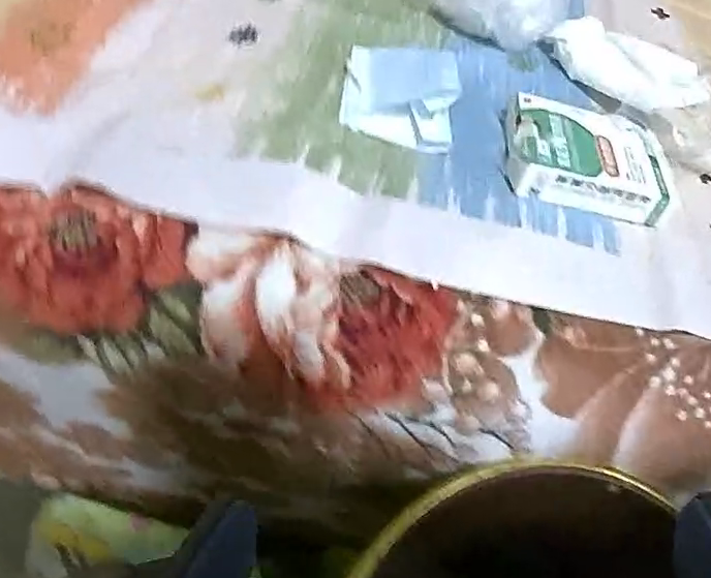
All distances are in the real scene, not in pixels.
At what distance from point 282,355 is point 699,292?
23.8cm

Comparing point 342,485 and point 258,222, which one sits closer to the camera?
point 258,222

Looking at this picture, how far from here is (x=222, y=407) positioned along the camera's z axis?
0.344 meters

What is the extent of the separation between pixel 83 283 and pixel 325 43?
0.224m

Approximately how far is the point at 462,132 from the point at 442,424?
0.593 ft

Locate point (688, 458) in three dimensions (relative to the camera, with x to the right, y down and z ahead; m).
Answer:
(0.184, 0.094, 0.310)

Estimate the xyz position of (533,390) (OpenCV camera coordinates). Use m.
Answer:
(0.088, 0.050, 0.303)

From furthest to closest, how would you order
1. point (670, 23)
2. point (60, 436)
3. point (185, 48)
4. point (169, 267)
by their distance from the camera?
1. point (670, 23)
2. point (60, 436)
3. point (185, 48)
4. point (169, 267)

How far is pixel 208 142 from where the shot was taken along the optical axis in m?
0.337

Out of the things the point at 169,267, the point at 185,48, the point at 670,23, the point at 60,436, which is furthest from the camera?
the point at 670,23

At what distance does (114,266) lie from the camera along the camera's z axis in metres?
0.302

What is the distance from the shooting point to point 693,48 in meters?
0.520

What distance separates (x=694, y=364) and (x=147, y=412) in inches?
12.68

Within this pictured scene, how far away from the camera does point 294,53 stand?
0.397 metres

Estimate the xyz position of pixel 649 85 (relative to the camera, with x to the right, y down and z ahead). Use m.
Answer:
(0.200, -0.148, 0.396)

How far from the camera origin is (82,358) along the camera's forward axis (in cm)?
33.0

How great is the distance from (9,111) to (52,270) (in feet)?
0.369

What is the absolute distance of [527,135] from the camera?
1.138 ft

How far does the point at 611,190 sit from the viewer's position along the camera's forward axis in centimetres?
33.9

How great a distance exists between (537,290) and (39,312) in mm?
263

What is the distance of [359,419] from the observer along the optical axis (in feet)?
1.045

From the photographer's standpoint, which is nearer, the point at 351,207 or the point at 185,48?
the point at 351,207

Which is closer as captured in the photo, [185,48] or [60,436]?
[185,48]
